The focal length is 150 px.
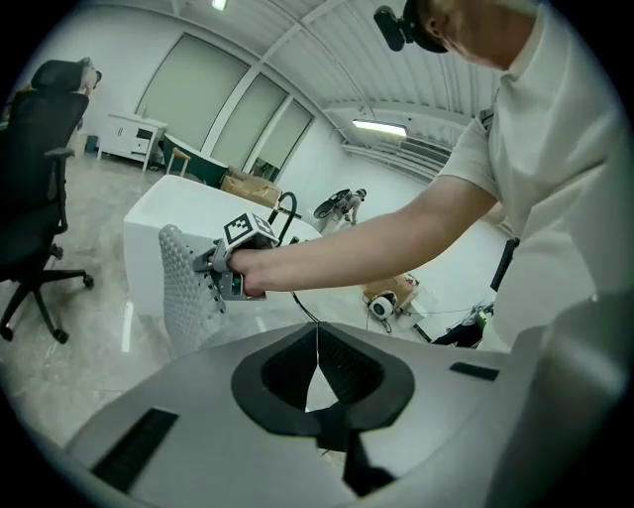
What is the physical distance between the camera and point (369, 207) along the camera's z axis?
3.33 metres

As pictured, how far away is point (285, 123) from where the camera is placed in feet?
8.86

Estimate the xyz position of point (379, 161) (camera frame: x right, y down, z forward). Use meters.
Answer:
(1.584, -2.240, 3.203)

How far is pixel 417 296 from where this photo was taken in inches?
91.23

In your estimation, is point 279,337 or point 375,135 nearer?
point 279,337

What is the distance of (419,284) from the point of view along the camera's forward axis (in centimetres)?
245.0

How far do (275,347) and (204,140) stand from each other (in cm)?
355.2

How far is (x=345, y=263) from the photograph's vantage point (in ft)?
0.70

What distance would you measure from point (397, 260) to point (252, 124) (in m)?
3.71

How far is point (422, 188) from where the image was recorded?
2607mm

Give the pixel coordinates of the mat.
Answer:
[184,288]

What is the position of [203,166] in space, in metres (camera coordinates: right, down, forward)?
(-1.729, -1.331, 1.818)

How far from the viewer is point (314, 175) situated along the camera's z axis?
3775mm

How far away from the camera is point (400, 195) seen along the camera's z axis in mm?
2903

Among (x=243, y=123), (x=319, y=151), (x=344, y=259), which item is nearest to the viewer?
(x=344, y=259)

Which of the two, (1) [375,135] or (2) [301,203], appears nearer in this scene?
(1) [375,135]

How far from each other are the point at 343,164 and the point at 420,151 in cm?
234.7

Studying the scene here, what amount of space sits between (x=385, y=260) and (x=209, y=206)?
0.90 meters
